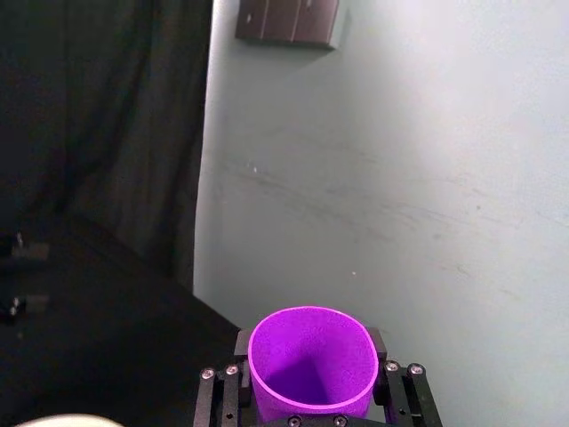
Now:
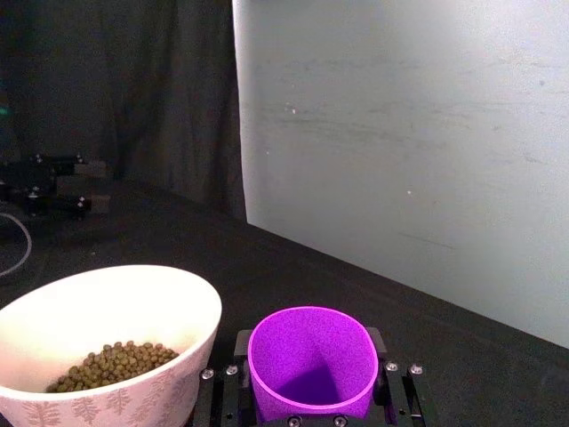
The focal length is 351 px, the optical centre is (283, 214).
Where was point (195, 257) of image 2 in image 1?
[135, 345]
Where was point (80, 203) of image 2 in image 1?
[13, 308]
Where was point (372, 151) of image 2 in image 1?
[324, 227]
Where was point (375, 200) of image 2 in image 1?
[321, 273]
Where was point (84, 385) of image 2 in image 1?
out of view
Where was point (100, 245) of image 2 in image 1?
[31, 319]
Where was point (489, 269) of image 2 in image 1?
[415, 358]
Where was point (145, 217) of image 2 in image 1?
[85, 277]
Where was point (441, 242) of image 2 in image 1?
[376, 325]
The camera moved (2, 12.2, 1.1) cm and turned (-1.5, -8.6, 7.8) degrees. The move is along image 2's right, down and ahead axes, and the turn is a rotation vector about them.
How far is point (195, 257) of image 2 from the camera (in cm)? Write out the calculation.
In image 1: (135, 345)
Lens distortion: small
Without the rotation = (135, 345) rotated by (1.5, 8.6, -7.8) degrees = (212, 343)
Parallax in y = 343 − 257 = 86 px
Pixels from centre = 343 − 214 = 129 px
Depth = (focal length × move down − pixels from centre × move ahead) / parallax = (351 × 12.2 − 129 × 1.1) / 86 = (4282.2 − 141.9) / 86 = 4140.3 / 86 = 48.1 cm
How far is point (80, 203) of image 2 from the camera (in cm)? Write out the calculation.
In image 1: (13, 308)
Lens distortion: small
Without the rotation = (13, 308) rotated by (1.5, 8.6, -7.8) degrees = (103, 319)
Parallax in y = 319 − 203 = 116 px
Pixels from centre = 319 − 214 = 105 px
Depth = (focal length × move down − pixels from centre × move ahead) / parallax = (351 × 12.2 − 105 × 1.1) / 116 = (4282.2 − 115.5) / 116 = 4166.7 / 116 = 35.9 cm
